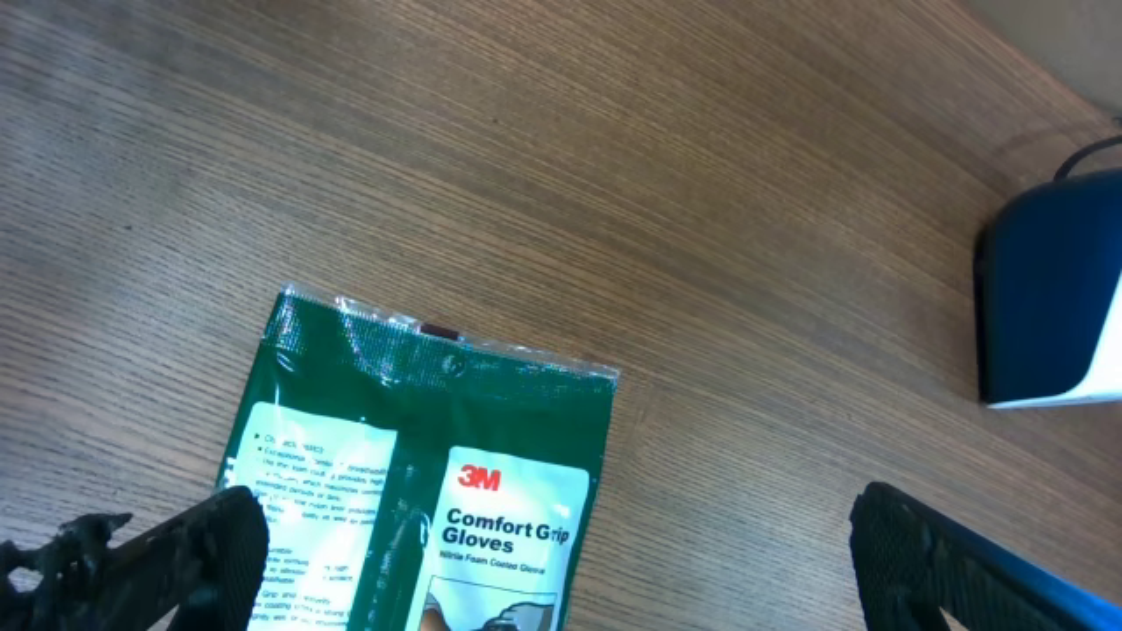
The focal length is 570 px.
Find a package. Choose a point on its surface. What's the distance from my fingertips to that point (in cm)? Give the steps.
Where the fingertips would meet: pixel (557, 518), depth ≈ 9.5 cm
Package: pixel (414, 449), depth ≈ 21.1 cm
Forward = object depth - fingertip depth = 21.1 - 9.5 = 11.6 cm
Right of the fingertips ≈ -5.4 cm
Down from the fingertips ≈ 1.6 cm
Total distance = √(forward² + right² + down²) = √(11.6² + (-5.4)² + 1.6²) = 12.9 cm
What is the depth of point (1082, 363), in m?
0.26
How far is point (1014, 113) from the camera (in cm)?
34.8
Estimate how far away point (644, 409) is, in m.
0.25
